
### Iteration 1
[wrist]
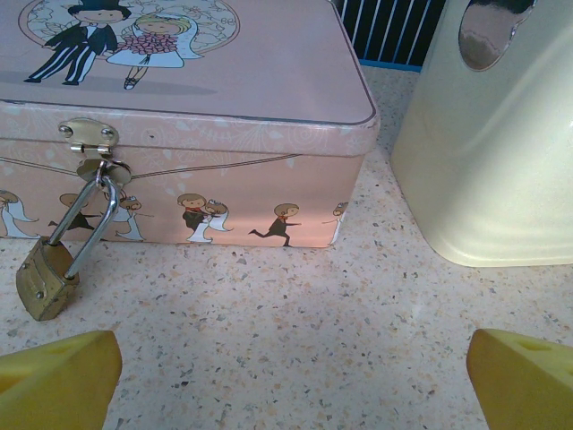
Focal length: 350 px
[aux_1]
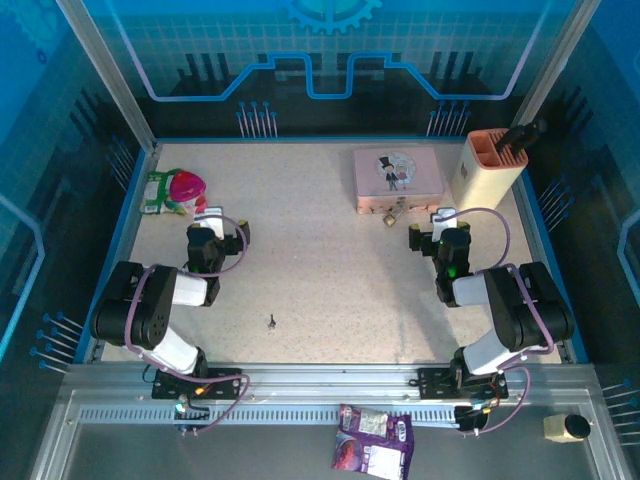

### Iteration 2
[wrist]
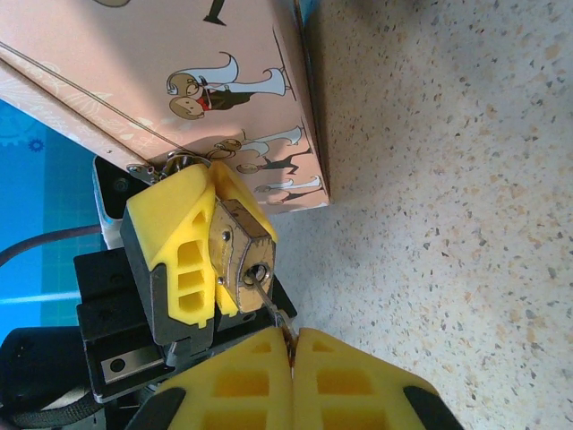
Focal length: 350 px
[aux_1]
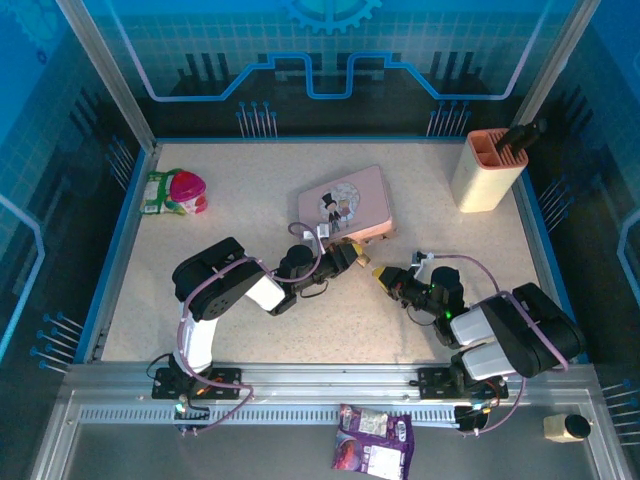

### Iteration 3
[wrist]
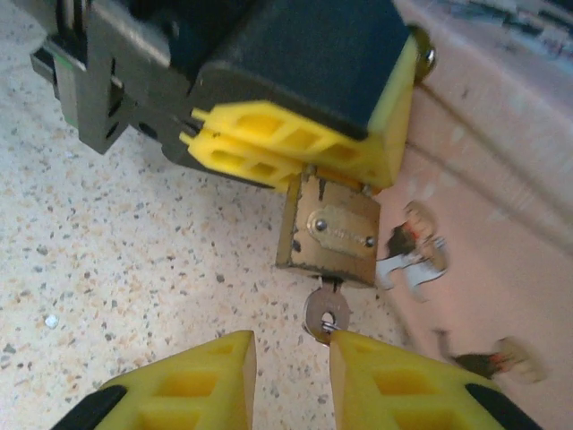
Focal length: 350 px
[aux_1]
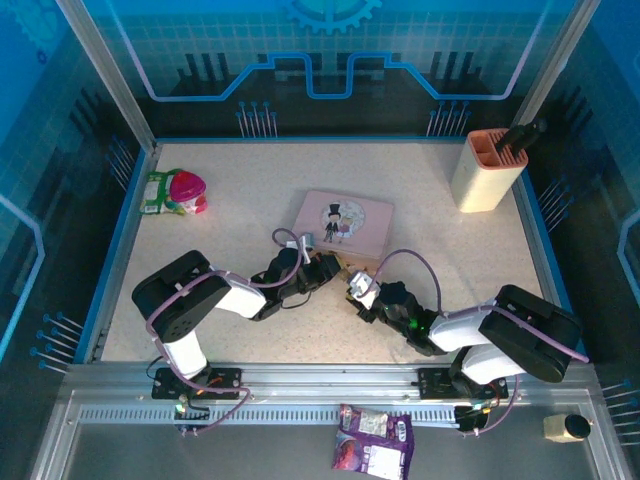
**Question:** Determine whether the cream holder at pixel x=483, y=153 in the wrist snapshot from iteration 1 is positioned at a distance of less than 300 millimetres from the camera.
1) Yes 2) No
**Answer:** 1

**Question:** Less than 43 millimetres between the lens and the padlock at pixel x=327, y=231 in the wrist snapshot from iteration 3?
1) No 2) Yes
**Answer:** 1

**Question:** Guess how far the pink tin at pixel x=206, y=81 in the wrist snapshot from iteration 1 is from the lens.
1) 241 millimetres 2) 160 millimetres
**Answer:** 2

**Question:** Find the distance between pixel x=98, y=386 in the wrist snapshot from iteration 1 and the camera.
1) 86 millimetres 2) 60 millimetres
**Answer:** 1

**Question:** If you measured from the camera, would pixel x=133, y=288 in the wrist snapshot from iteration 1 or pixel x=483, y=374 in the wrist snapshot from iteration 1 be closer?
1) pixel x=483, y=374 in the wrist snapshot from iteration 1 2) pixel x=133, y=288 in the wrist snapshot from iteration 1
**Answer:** 1

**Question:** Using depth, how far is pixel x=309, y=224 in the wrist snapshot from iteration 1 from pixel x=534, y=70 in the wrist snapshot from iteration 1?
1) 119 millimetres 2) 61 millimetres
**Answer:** 1

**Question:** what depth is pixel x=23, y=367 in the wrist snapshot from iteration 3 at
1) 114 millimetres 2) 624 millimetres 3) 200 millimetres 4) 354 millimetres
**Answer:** 1

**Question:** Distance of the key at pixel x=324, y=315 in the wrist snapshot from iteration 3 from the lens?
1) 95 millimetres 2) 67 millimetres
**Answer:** 1

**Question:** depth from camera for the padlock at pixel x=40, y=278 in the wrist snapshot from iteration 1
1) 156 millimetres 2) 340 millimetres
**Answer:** 1

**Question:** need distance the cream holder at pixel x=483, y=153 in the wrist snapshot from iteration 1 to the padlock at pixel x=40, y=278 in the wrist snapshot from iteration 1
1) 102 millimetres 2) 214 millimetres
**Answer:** 2

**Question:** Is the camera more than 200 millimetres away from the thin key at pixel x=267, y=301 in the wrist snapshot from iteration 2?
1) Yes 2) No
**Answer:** 2

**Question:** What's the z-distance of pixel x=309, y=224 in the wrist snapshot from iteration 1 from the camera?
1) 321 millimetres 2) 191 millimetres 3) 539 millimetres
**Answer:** 2

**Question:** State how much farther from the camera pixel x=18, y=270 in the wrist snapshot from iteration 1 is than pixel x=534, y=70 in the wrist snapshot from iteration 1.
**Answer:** 25 millimetres

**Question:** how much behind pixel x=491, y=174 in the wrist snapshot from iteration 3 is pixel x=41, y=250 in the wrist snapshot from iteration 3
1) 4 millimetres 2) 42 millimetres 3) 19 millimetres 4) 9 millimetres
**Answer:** 2

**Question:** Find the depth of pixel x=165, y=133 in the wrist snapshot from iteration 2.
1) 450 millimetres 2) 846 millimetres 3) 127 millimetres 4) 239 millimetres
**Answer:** 3

